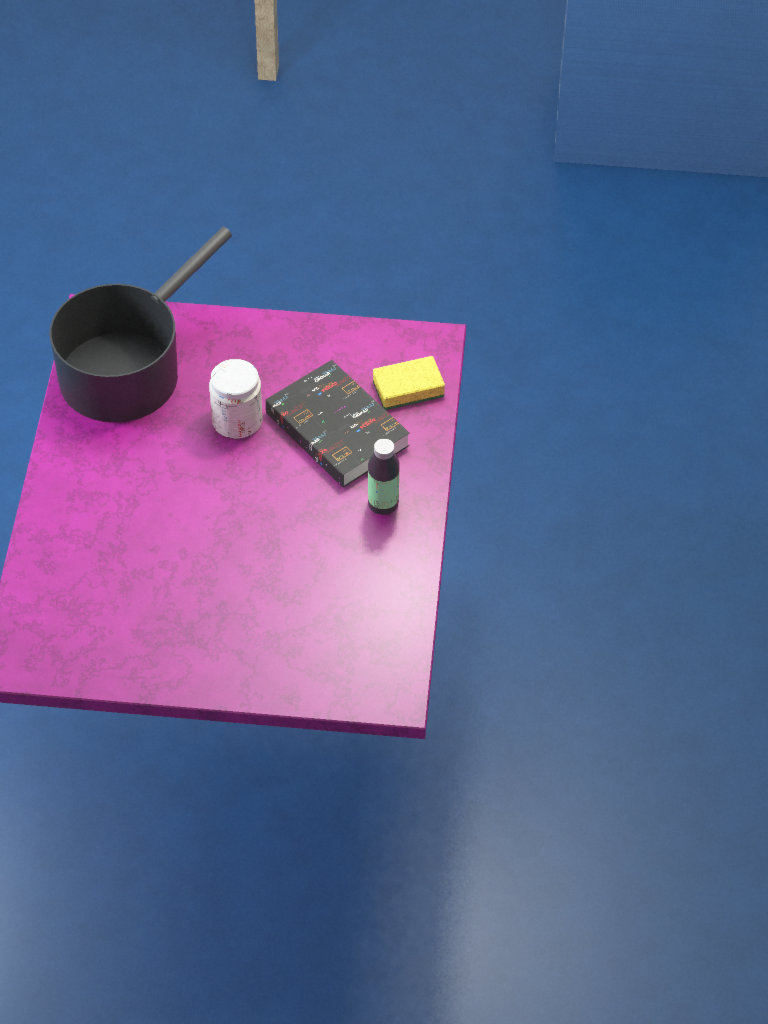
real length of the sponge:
0.11 meters
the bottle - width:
0.05 meters
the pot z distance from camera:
3.88 meters
